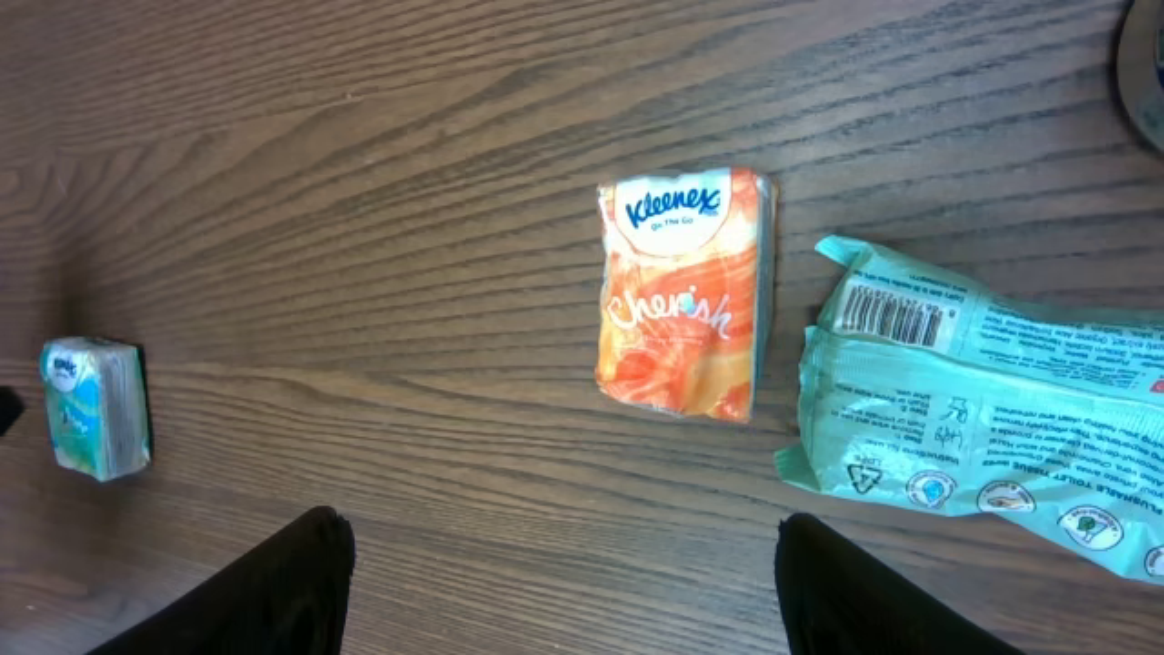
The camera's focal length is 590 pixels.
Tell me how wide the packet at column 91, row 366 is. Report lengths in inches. roughly 2.1in
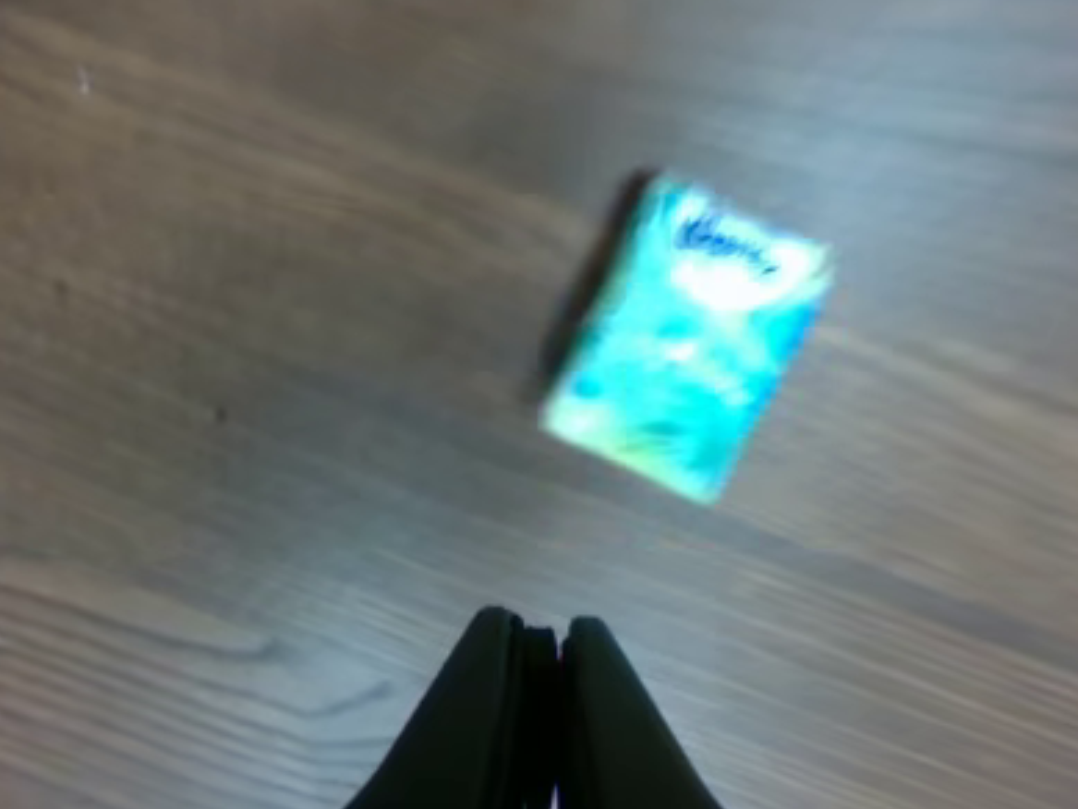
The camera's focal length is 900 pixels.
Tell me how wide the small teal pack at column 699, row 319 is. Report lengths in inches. roughly 2.0in
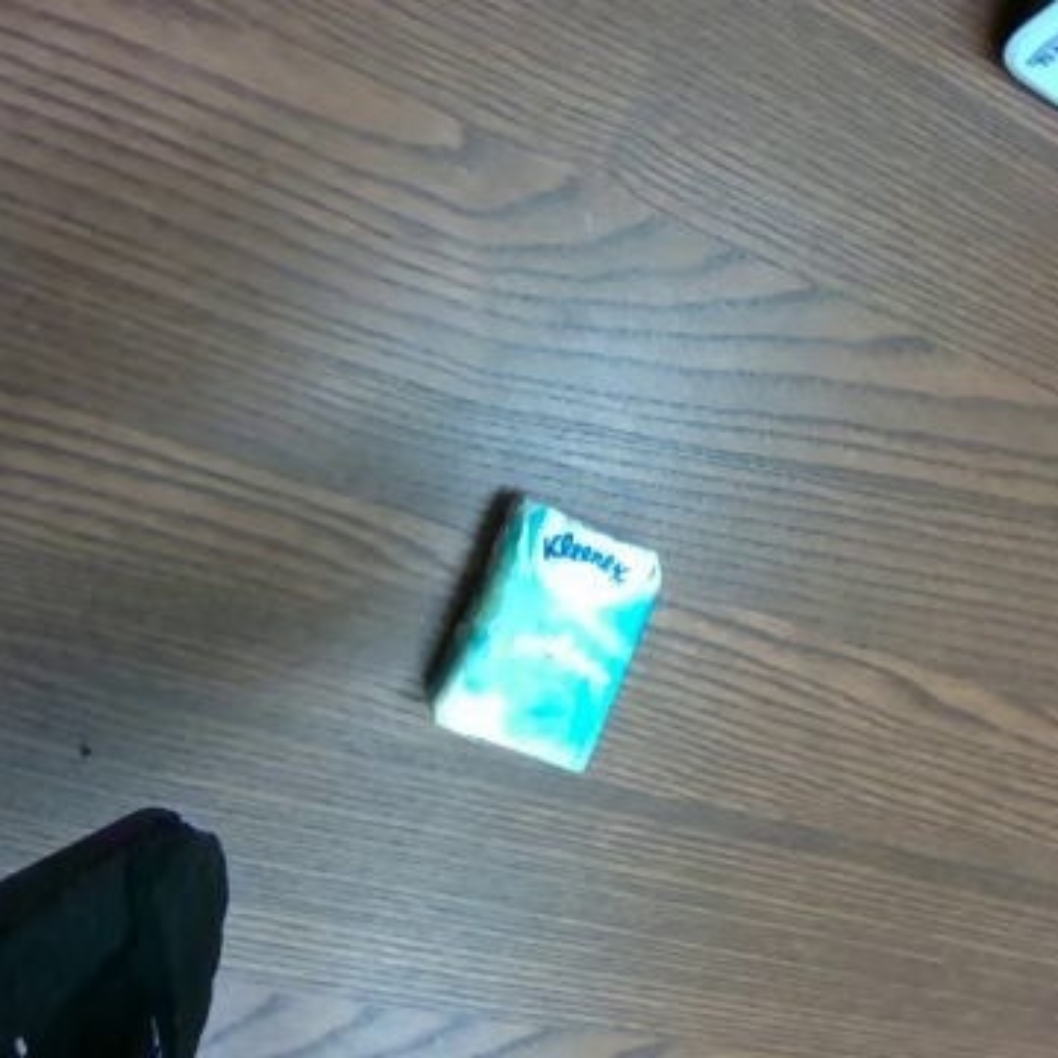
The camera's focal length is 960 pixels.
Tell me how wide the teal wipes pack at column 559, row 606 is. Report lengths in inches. roughly 2.1in
